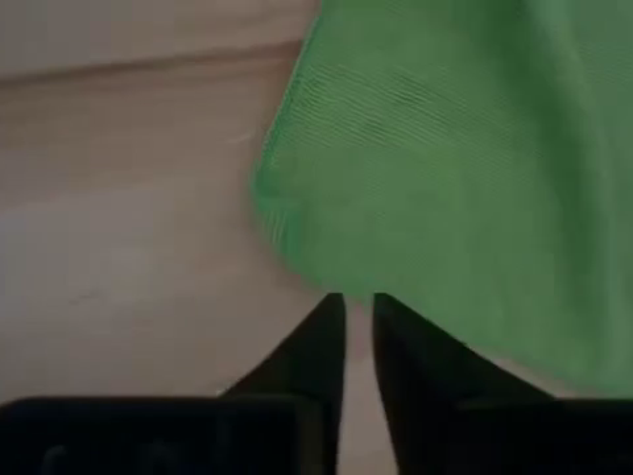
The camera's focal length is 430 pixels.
Which lies at the greater depth: the point at (389,450) or the point at (408,383)?
Answer:
point at (389,450)
How far does the point at (413,272) lie from the point of view of this shot in centimeters? Roughly is fine. Number only.
Answer:
19
Compute the depth of the point at (340,169) in camera coordinates. Report lengths in centimeters. Roughly is fine. Number only.
Answer:
18
depth from camera for the point at (62,370)
Report lengths in centimeters. Roughly is fine. Number only.
Answer:
18
